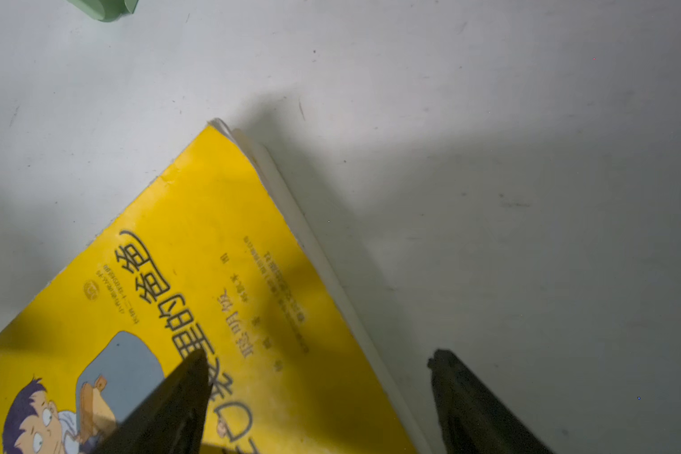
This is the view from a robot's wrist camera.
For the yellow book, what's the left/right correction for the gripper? left 1.8 inches
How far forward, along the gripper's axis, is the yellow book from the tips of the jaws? 1.4 inches
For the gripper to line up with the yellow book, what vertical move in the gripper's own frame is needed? up 0.2 inches
